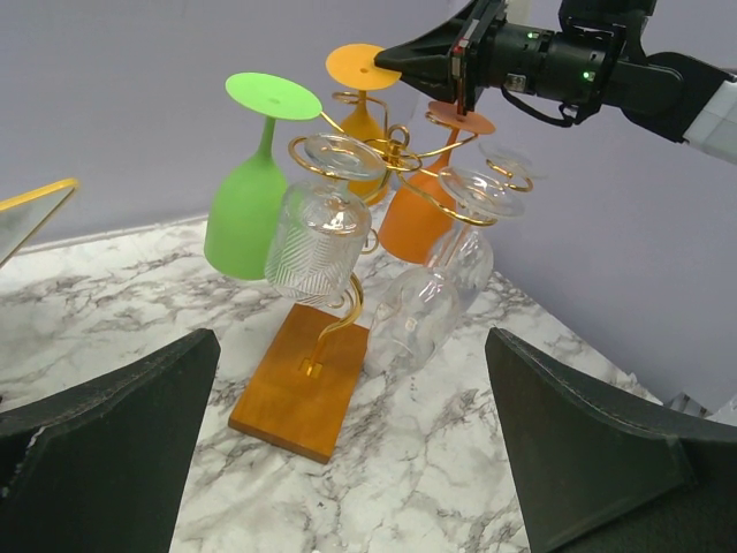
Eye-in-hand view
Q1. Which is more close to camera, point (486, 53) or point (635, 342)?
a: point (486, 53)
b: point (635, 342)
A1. a: point (486, 53)

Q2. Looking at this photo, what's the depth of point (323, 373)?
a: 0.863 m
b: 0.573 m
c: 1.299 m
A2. b: 0.573 m

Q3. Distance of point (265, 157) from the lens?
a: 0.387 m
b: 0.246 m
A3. a: 0.387 m

